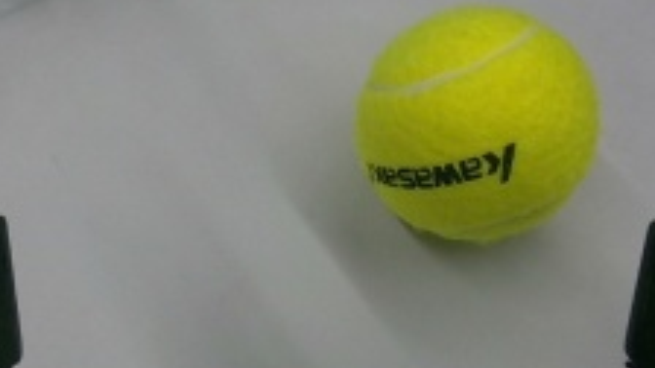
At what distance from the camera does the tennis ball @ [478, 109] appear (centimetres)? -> About 15.3 cm
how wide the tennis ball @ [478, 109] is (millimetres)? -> About 62 mm
